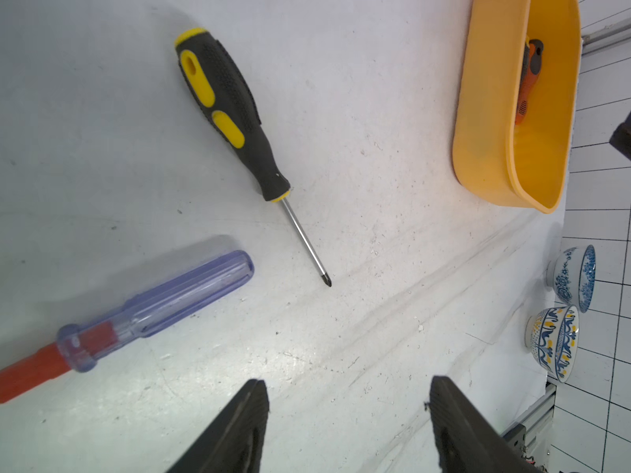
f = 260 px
> Need depth of pixel <312, 33> from the camera.
That's 18.0 centimetres.
> Say the depth of pixel <173, 274>.
I'd estimate 14.7 centimetres.
> Which is the more distant of pixel <381, 307> and pixel <47, 316>?
Pixel <381, 307>, it's more distant.
> Between pixel <173, 274> and pixel <312, 33>, what's the distance?
~16.8 centimetres
> Please tell me the depth of pixel <268, 328> as seen from the camera.
17.8 centimetres.
> For this image, determine the depth of pixel <115, 97>.
It's 13.0 centimetres away.
> Estimate how far pixel <115, 97> lies from pixel <268, 328> in the physical scene.
About 14.0 centimetres.
> Could you estimate how far pixel <618, 421> is from the camera?
47.3 centimetres from the camera.
